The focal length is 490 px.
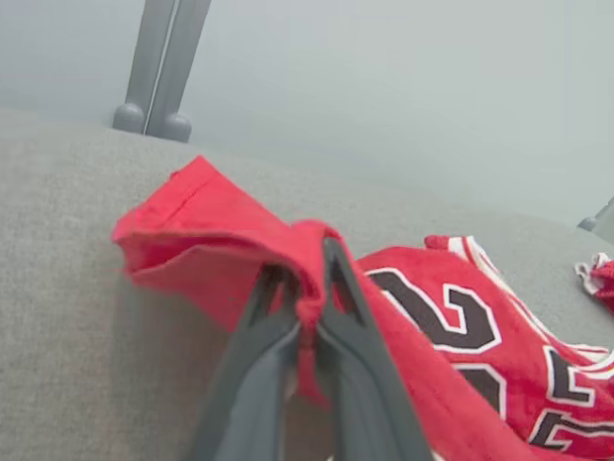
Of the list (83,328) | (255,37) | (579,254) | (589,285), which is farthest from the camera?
(255,37)

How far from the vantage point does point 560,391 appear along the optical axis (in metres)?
0.224

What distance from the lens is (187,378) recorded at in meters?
0.224

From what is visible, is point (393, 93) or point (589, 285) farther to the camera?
point (393, 93)

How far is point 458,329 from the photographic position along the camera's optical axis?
0.234 meters

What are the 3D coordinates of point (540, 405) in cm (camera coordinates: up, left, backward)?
(-8.1, -10.8, -22.5)

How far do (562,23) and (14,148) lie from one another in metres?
0.787

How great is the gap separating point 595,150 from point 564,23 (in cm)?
31.6

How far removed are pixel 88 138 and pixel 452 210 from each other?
1.145ft

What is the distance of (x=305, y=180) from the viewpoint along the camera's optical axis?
430 mm

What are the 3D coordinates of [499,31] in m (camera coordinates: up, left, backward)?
(0.303, -0.293, -0.731)

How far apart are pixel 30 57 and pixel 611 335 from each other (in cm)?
70.2

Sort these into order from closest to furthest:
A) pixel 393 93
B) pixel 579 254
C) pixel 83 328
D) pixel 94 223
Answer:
pixel 83 328
pixel 94 223
pixel 579 254
pixel 393 93

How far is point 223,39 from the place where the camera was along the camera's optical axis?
0.631 meters

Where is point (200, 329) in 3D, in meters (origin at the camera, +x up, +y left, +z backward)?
(-0.050, 0.054, -0.247)

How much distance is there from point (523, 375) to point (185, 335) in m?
0.162

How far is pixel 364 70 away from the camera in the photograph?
71.6 centimetres

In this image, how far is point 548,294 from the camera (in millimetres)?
434

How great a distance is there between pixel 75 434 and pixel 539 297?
1.228 ft

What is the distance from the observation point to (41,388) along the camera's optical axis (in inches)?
7.67

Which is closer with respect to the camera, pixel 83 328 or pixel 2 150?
pixel 83 328

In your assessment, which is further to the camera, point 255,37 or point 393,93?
point 393,93

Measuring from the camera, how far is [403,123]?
0.795 metres
